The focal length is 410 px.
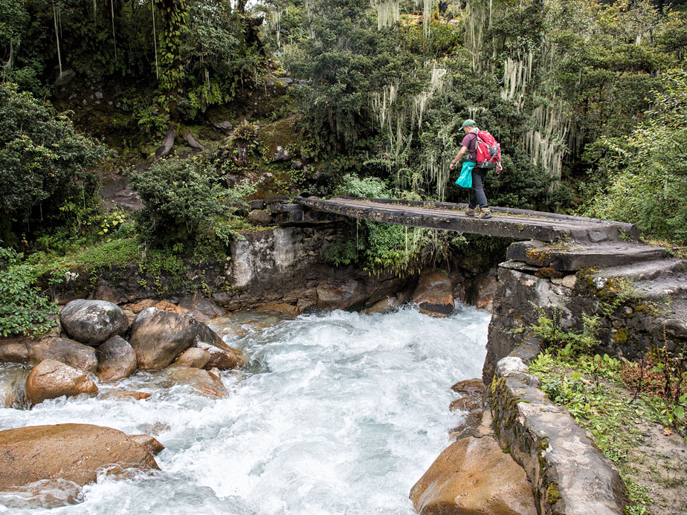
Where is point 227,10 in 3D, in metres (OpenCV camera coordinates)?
(-4.11, -8.68, 14.34)

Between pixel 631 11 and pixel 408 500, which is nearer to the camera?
pixel 408 500

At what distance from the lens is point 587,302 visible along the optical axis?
4.46 metres

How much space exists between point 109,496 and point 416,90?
11540mm

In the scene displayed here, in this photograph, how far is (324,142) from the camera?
12.5 meters

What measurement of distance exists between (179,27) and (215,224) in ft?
23.6

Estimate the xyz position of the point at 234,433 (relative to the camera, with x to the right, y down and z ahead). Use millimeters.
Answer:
(-1461, 2353, 5453)

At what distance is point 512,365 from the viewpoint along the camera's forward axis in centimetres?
420

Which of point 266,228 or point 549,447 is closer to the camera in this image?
point 549,447

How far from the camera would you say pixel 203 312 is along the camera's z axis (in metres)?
9.55

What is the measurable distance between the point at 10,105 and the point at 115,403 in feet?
21.6

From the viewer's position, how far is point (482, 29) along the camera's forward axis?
1359 centimetres

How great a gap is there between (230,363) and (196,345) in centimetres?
69

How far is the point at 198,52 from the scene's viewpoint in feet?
43.9

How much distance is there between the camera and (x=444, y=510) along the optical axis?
130 inches

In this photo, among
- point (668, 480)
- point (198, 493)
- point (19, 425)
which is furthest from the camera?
point (19, 425)

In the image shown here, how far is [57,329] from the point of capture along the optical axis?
6.86 metres

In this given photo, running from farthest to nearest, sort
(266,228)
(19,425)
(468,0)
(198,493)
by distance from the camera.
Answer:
(468,0) > (266,228) > (19,425) > (198,493)

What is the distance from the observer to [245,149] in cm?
1233

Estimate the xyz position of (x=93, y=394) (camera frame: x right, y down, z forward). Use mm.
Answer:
(-3623, 1977, 5837)

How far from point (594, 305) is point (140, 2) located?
15308 millimetres

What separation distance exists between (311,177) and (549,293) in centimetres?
864

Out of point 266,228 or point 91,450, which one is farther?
point 266,228
